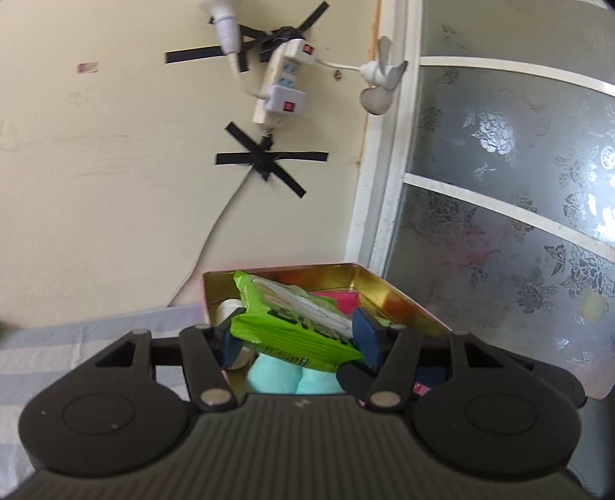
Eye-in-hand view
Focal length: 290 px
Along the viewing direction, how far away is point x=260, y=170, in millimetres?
478 millimetres.
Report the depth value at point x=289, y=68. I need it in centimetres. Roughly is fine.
40 centimetres.
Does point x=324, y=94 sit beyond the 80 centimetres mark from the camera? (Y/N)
N.
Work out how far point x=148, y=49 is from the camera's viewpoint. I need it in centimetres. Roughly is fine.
30 centimetres.
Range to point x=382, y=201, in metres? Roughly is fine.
0.64 metres.
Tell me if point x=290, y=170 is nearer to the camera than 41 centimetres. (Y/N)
N.
